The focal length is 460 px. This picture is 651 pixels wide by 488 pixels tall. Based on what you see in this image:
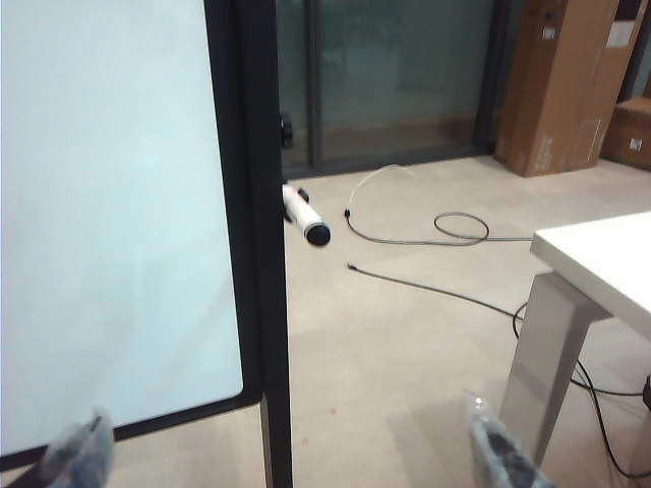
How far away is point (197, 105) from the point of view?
0.889 ft

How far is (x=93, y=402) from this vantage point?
0.338 meters

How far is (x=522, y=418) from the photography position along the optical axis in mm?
557

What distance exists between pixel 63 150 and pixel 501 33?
275.1 cm

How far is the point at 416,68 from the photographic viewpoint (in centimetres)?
253.7

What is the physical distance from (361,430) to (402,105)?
1951 millimetres

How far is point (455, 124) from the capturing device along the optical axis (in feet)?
9.166

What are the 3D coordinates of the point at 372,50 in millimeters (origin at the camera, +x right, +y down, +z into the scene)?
(215, -997, 2406)

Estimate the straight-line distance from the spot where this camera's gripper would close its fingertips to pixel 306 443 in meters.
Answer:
1.109

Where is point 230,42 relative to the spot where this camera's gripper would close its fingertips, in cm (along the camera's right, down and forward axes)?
(-4.6, -14.7, 15.9)

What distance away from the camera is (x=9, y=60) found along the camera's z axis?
23.0 cm

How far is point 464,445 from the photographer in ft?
3.635

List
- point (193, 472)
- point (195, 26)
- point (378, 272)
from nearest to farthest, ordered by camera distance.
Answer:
point (195, 26)
point (193, 472)
point (378, 272)

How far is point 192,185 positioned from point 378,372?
3.672ft

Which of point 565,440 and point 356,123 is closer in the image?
point 565,440

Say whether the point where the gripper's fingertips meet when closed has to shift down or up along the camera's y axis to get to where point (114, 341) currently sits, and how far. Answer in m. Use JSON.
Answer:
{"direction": "down", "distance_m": 0.031}

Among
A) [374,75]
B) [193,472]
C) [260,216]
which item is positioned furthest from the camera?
[374,75]

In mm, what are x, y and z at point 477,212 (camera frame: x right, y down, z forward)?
(713, -144, 2258)

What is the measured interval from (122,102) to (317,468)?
39.27 inches

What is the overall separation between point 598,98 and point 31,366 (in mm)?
2859

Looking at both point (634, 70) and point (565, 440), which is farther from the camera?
point (634, 70)

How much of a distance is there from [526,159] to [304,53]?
134.5 cm

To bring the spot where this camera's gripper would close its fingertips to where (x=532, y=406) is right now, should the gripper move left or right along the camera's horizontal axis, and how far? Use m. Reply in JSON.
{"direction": "right", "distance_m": 0.241}

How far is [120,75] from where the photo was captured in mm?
251

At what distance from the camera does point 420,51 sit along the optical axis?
2.498 meters

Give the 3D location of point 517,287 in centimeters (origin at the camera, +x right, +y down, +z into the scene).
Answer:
(68.3, 16.4, 170.4)
